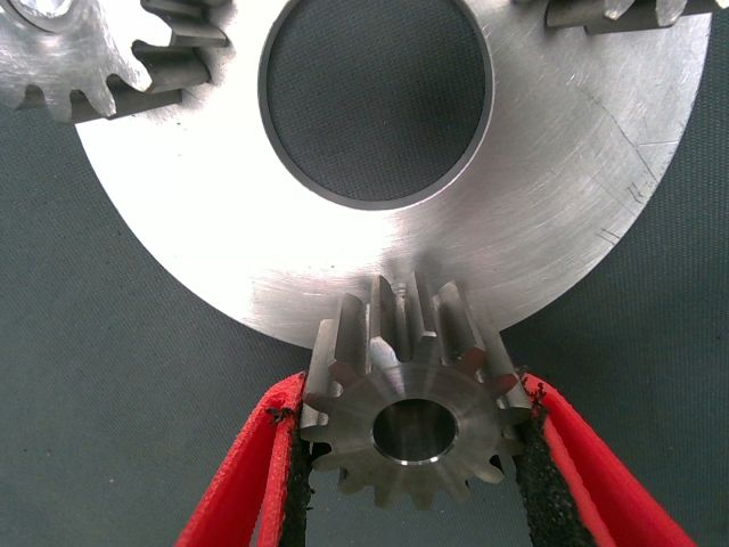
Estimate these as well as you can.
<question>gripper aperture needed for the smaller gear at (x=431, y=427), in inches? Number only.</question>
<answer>1.6</answer>
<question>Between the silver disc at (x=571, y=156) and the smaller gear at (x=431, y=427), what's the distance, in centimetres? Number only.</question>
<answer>6.6</answer>
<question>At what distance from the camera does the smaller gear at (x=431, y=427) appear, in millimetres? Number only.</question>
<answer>83</answer>
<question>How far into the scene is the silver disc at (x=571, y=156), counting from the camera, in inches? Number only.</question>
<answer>3.8</answer>
